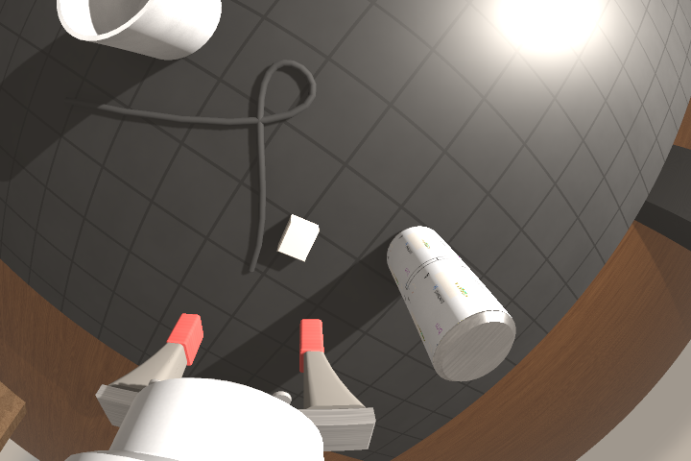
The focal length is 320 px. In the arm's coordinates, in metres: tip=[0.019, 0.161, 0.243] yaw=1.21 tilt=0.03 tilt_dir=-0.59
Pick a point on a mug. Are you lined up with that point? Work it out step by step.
Mug: at (147, 30)
Where the gripper would land: (278, 216)
Gap right in the picture ≈ -0.067 m
Gap up in the picture ≈ 0.136 m
Picture right, in the arm's axes = (cos(yaw), sin(yaw)) = (cos(1.21), sin(1.21)) = (0.353, 0.936)
Picture up, in the arm's axes = (-sin(yaw), cos(yaw)) = (-0.936, 0.353)
Move = gap right × picture right + gap up × picture up = -0.067 × (0.353, 0.936) + 0.136 × (-0.936, 0.353) = (-0.151, -0.015) m
Goal = tip + move = (0.019, 0.161) + (-0.151, -0.015) = (-0.132, 0.146) m
Distance to move = √((-0.151)² + (-0.015)²) = 0.152 m
Lined up (within 0.02 m)? 0.152 ≥ 0.02, so no
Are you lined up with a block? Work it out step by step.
Block: at (297, 237)
Where the gripper would land: (278, 216)
Gap right in the picture ≈ 0.016 m
Gap up in the picture ≈ -0.012 m
Picture right, in the arm's axes = (cos(yaw), sin(yaw)) = (cos(1.21), sin(1.21)) = (0.353, 0.936)
Picture up, in the arm's axes = (-sin(yaw), cos(yaw)) = (-0.936, 0.353)
Move = gap right × picture right + gap up × picture up = 0.016 × (0.353, 0.936) + (-0.012) × (-0.936, 0.353) = (0.017, 0.011) m
Goal = tip + move = (0.019, 0.161) + (0.017, 0.011) = (0.036, 0.172) m
Distance to move = √(0.017² + 0.011²) = 0.02025 m
Lined up (within 0.02 m)? 0.02025 ≥ 0.02, so no
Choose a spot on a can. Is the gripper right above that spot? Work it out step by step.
Can: at (449, 306)
Where the gripper would land: (278, 216)
Gap right in the picture ≈ 0.102 m
Gap up in the picture ≈ -0.011 m
Picture right, in the arm's axes = (cos(yaw), sin(yaw)) = (cos(1.21), sin(1.21)) = (0.353, 0.936)
Picture up, in the arm's axes = (-sin(yaw), cos(yaw)) = (-0.936, 0.353)
Move = gap right × picture right + gap up × picture up = 0.102 × (0.353, 0.936) + (-0.011) × (-0.936, 0.353) = (0.046, 0.092) m
Goal = tip + move = (0.019, 0.161) + (0.046, 0.092) = (0.065, 0.253) m
Distance to move = √(0.046² + 0.092²) = 0.103 m
Lined up (within 0.02 m)? 0.103 ≥ 0.02, so no
